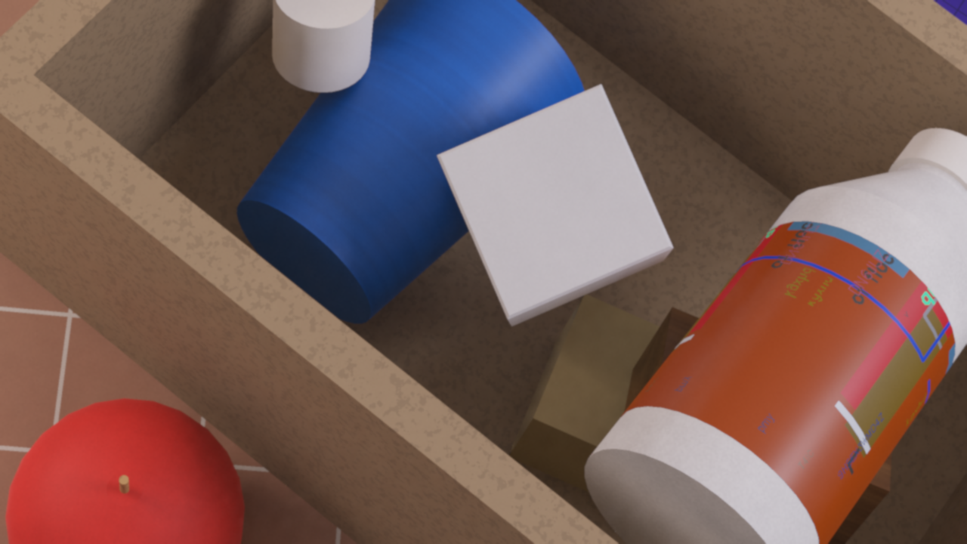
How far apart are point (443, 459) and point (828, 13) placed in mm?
185

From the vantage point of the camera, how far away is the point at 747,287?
1.617ft

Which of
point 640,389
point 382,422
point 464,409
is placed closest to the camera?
point 382,422

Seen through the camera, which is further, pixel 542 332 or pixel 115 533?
pixel 542 332

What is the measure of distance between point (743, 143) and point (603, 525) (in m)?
0.140

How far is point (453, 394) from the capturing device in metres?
0.590

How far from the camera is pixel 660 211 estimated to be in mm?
625

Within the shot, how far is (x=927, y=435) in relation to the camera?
611 mm

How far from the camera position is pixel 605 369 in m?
0.555

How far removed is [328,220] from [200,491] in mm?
86

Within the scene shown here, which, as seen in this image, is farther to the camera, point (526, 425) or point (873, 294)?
point (526, 425)

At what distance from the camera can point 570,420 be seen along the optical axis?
21.56 inches

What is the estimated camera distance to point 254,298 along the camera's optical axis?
0.468m

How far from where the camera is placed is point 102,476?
0.505 meters

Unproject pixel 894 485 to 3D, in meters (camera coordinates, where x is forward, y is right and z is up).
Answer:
(0.603, 0.133, -0.069)

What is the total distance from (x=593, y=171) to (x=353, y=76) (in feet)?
0.296

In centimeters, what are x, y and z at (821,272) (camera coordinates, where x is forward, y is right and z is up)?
(48.6, 8.9, 0.0)
